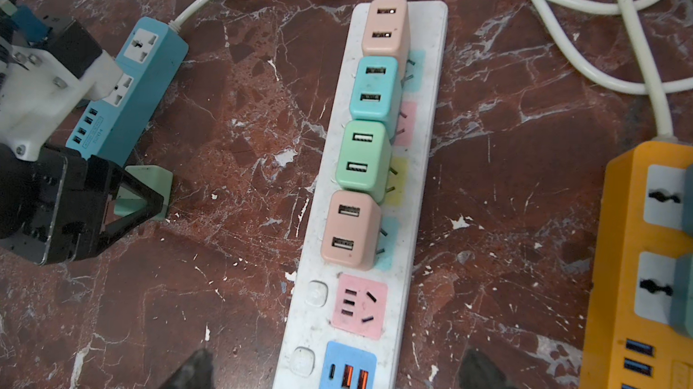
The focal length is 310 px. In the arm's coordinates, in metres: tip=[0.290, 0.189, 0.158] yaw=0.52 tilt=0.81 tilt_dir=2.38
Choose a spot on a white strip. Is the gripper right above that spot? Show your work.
White strip: at (428, 100)
Going straight down, the gripper lands at: (381, 322)
Error right in the picture ~ 0.043 m
Error up in the picture ~ 0.146 m
Picture right, in the arm's axes = (cos(yaw), sin(yaw)) = (cos(0.52), sin(0.52)) = (0.868, 0.497)
Picture up, in the arm's axes = (-sin(yaw), cos(yaw)) = (-0.497, 0.868)
Move = error right * picture right + error up * picture up = 0.043 * (0.868, 0.497) + 0.146 * (-0.497, 0.868) = (-0.035, 0.148) m
New position = tip + move = (0.290, 0.189) + (-0.035, 0.148) = (0.255, 0.337) m
Distance to move = sqrt((-0.035)**2 + 0.148**2) = 0.152 m
Lined up (within 0.02 m)? 0.152 >= 0.02, so no
